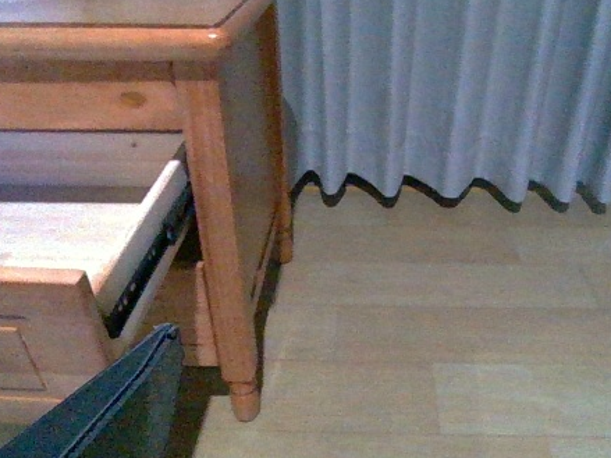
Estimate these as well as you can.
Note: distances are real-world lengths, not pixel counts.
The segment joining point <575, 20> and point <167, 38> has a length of 82.4 cm.
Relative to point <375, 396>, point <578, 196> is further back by 43.8 cm.
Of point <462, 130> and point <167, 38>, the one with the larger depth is point <462, 130>.
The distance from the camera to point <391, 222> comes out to 114.4 cm.
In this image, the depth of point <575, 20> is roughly 96.4 cm.
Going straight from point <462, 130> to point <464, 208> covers 18.5 cm.
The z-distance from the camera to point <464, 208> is 117.8 cm.
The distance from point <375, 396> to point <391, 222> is 46.2 cm.
